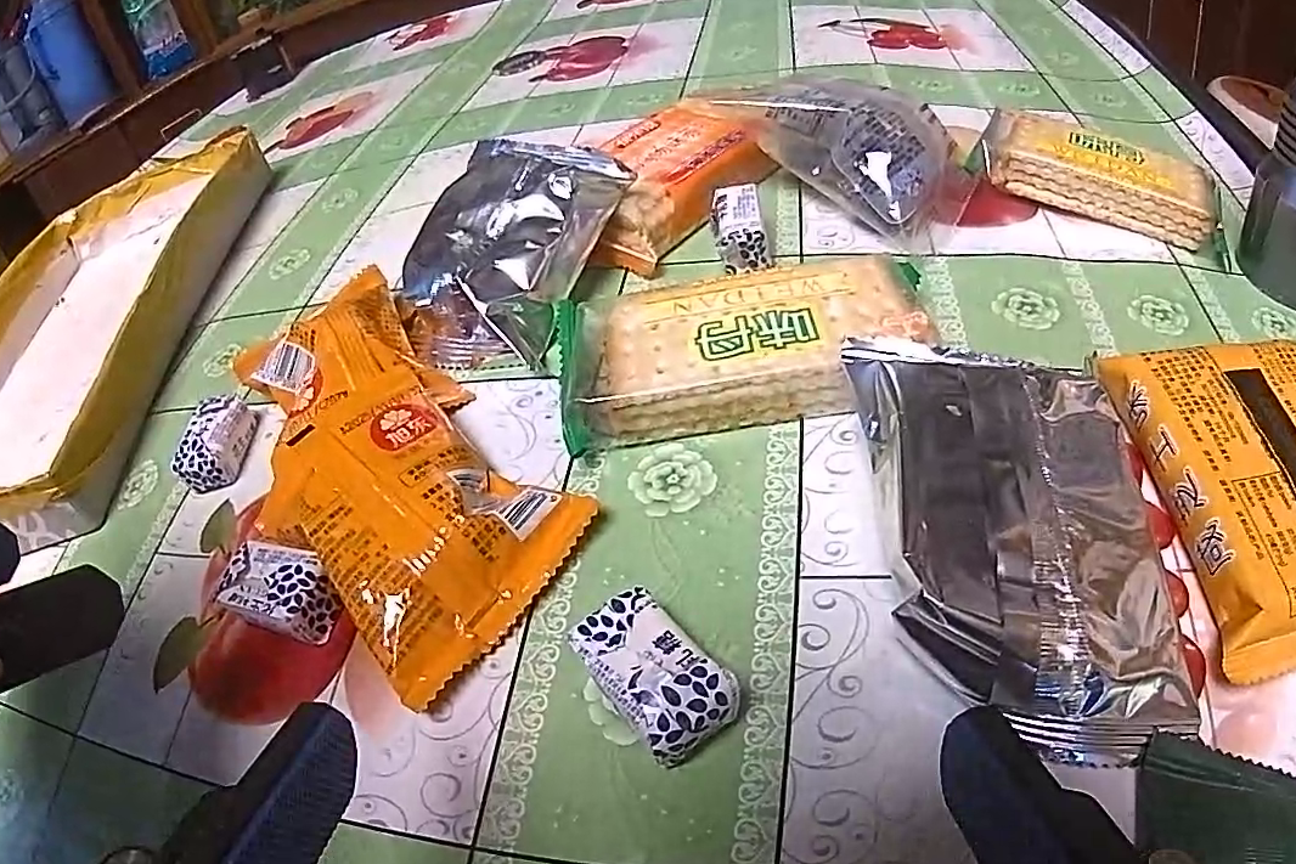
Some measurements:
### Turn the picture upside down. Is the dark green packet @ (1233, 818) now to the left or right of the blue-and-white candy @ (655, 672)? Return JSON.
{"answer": "left"}

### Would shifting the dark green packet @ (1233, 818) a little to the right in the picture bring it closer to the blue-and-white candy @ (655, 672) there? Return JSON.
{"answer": "no"}

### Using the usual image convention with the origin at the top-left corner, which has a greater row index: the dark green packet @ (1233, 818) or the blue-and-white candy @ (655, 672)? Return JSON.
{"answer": "the dark green packet"}

